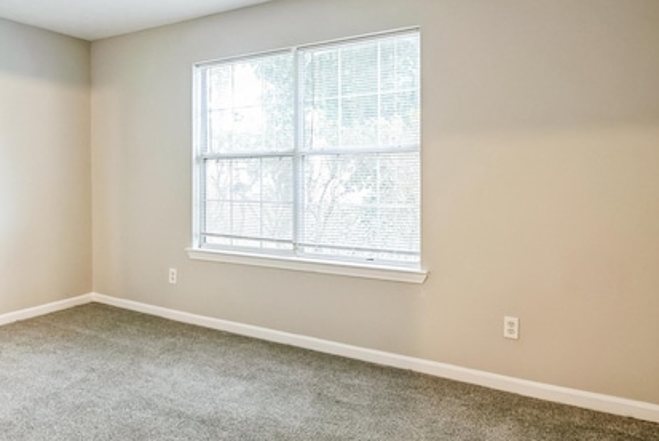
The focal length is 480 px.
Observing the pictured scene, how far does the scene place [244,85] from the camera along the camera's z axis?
360 centimetres

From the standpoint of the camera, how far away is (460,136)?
9.35ft

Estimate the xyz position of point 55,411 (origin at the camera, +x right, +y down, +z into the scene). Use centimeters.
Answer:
(-141, 97, 240)

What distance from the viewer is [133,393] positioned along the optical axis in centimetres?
264

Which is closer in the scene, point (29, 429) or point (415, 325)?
point (29, 429)

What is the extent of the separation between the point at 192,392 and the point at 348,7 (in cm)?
256

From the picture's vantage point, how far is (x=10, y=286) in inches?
149

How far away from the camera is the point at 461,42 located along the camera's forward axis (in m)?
2.79

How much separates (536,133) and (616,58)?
1.63ft

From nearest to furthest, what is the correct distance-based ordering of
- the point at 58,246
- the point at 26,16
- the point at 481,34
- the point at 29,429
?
the point at 29,429
the point at 481,34
the point at 26,16
the point at 58,246

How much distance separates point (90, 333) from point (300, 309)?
1.65 metres

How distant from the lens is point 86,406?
97.3 inches

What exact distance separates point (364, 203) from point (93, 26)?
2.77 metres

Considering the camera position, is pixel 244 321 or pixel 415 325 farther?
pixel 244 321

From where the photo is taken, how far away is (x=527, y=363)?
2804 millimetres

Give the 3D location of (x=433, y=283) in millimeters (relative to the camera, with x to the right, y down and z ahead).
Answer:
(609, 369, 2997)

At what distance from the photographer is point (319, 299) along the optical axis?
11.1 feet

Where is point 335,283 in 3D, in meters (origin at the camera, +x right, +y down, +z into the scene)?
(0.03, 0.42, 3.30)

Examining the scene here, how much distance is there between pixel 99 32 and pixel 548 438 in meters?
4.33

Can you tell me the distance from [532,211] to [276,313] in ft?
6.05

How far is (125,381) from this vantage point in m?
2.80

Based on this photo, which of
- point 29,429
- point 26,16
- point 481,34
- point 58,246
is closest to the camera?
point 29,429

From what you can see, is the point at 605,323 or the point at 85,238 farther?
the point at 85,238
